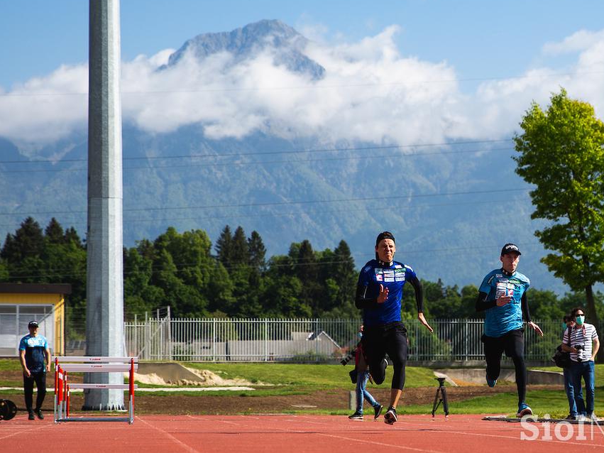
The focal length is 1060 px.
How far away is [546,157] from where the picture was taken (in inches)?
1667

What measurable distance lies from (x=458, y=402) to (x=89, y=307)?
11.8 metres

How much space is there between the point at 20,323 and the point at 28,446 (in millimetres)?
44657

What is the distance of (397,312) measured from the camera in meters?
11.8

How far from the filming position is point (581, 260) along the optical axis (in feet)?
142

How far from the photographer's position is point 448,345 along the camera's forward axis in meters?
51.8

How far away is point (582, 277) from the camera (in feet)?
141

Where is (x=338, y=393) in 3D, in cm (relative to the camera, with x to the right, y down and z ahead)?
(109, 500, 3178)

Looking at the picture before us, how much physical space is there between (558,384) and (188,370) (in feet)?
46.8

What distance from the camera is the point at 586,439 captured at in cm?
1030

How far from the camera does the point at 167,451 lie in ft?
28.0

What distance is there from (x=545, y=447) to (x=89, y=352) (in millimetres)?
12526

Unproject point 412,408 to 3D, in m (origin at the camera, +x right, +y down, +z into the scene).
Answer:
(2.55, 4.19, 24.34)

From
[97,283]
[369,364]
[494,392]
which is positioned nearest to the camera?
[369,364]

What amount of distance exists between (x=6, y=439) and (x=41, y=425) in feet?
14.9

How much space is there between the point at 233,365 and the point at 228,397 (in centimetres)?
1550

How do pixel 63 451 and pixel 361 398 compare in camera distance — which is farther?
pixel 361 398

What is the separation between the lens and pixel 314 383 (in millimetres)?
37090

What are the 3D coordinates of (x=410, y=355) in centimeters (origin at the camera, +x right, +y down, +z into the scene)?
(523, 621, 5097)

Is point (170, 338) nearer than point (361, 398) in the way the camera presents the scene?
No

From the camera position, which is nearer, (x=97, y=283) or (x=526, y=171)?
(x=97, y=283)

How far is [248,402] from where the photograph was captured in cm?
2689

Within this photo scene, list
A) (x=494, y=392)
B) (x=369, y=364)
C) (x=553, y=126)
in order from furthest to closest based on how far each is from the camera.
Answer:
1. (x=553, y=126)
2. (x=494, y=392)
3. (x=369, y=364)
